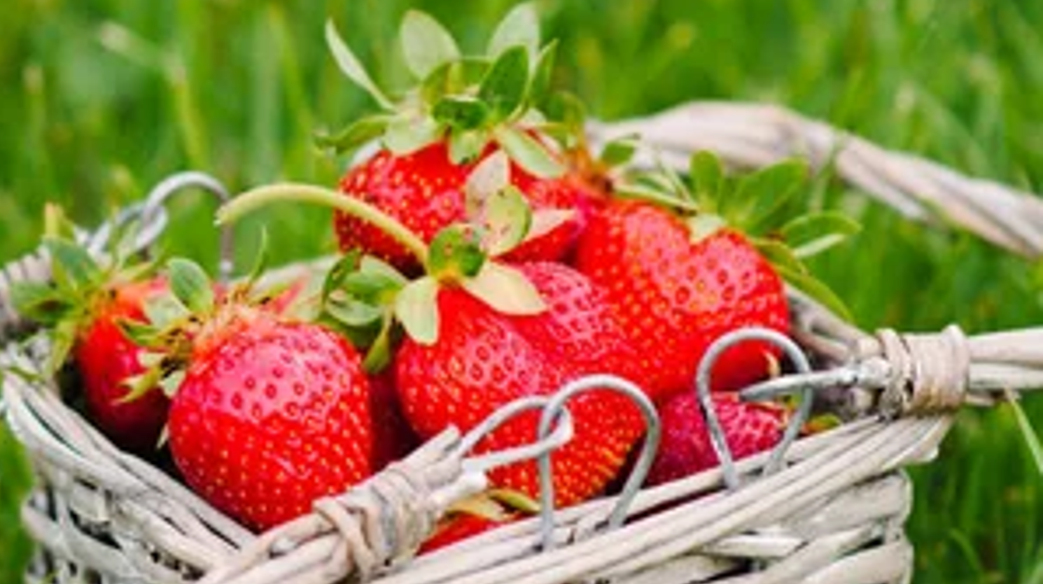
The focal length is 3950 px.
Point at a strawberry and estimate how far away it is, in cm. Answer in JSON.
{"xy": [463, 141], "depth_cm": 65.0}
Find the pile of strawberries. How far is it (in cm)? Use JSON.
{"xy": [442, 302], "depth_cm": 63.6}
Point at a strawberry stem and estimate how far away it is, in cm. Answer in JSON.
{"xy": [323, 201], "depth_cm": 63.7}
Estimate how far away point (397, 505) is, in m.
0.59
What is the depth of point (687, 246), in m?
0.66
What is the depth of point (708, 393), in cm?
63.8
